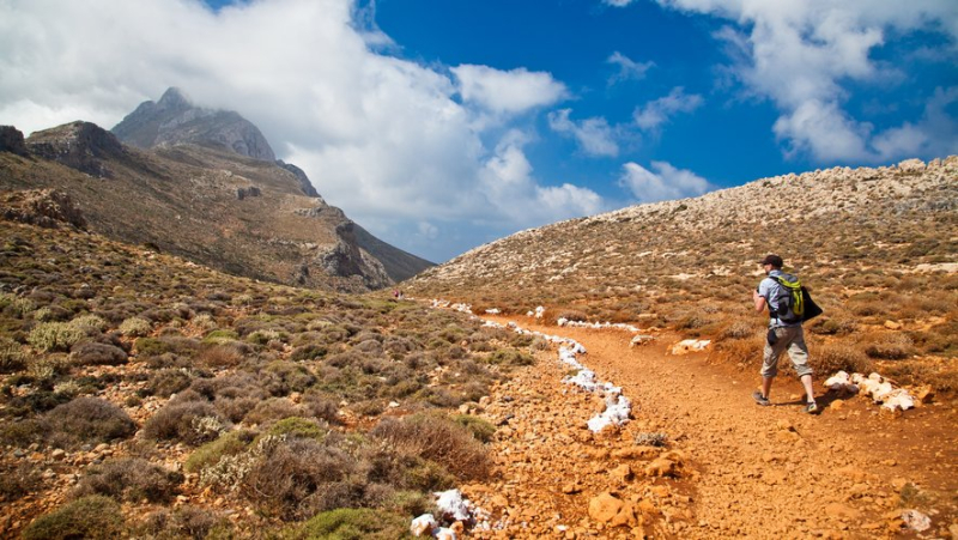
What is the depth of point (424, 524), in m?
4.457
